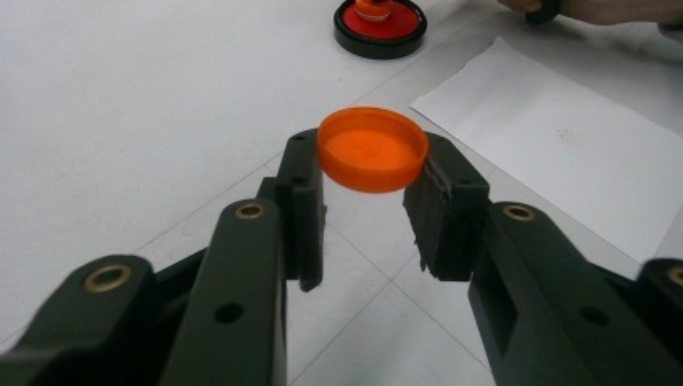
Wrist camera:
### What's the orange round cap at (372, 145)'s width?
approx. 3.2 cm

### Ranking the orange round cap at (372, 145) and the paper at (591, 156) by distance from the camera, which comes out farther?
the paper

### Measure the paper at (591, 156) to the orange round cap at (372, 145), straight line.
approx. 17.0 cm

